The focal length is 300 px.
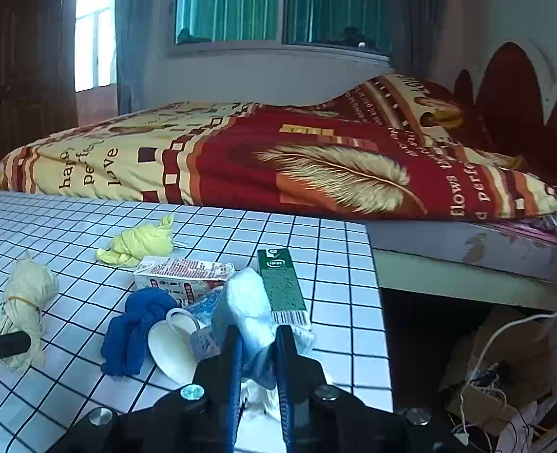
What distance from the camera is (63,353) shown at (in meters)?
0.234

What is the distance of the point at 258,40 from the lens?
1781mm

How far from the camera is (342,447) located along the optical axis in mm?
51

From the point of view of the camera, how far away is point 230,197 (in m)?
0.573

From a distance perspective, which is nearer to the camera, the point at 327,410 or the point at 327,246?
the point at 327,410

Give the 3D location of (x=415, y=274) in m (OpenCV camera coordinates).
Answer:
(0.312, 0.102, 0.620)

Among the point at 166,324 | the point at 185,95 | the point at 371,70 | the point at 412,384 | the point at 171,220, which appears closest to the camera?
the point at 166,324

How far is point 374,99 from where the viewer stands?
4.529 feet

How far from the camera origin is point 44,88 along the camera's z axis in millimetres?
1843

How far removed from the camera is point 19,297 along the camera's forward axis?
167 millimetres

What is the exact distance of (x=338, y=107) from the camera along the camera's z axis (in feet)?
5.117

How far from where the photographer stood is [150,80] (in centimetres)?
192.2

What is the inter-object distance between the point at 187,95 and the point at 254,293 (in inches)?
84.81

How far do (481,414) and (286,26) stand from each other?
2245mm

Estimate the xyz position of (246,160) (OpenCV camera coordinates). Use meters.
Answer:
(-0.063, -0.133, 0.588)

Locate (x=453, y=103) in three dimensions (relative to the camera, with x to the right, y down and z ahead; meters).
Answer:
(0.832, -0.600, 1.155)

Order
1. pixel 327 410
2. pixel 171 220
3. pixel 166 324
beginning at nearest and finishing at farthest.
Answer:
1. pixel 327 410
2. pixel 166 324
3. pixel 171 220

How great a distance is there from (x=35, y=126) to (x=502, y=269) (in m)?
3.099

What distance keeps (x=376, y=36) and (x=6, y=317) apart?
2.337 metres

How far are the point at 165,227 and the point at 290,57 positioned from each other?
5.870 feet

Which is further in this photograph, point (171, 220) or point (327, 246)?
point (327, 246)

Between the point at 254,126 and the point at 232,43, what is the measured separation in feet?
4.416

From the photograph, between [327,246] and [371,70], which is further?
[371,70]
